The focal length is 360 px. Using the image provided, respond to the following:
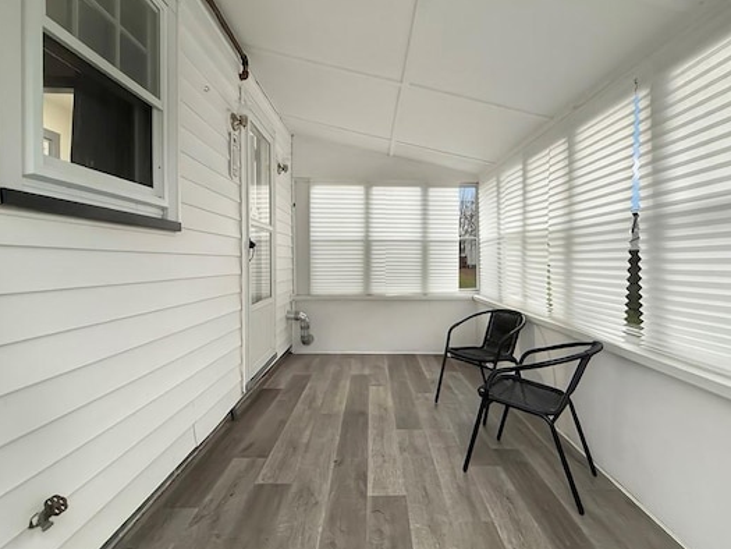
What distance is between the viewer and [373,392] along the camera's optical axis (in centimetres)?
322

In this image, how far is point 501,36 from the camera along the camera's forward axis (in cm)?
179

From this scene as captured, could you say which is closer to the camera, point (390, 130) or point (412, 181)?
point (390, 130)

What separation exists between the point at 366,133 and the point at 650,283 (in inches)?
117

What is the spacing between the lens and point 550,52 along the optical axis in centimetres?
178

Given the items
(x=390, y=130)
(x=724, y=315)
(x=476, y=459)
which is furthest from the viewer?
(x=390, y=130)

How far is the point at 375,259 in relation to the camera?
4.44 metres

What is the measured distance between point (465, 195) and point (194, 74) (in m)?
3.21

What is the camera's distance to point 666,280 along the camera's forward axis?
1.48 m

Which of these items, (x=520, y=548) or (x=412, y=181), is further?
(x=412, y=181)

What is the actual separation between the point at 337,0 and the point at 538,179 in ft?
6.25

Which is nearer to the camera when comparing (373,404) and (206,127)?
(206,127)

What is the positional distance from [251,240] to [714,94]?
116 inches

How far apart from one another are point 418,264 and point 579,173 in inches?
96.2

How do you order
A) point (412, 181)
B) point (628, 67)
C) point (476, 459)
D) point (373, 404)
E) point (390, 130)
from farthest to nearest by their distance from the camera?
point (412, 181), point (390, 130), point (373, 404), point (476, 459), point (628, 67)

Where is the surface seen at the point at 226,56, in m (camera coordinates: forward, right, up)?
(2.53, -0.94, 1.50)

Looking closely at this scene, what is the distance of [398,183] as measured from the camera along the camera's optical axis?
14.3ft

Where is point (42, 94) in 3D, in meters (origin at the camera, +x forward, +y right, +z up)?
(1.17, -0.97, 0.55)

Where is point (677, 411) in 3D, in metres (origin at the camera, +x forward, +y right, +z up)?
(1.41, 1.29, -0.56)

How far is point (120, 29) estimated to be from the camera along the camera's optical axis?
158 cm

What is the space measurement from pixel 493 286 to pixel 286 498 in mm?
2903

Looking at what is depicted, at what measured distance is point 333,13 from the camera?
2.00 meters

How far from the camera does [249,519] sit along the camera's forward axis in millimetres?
1698
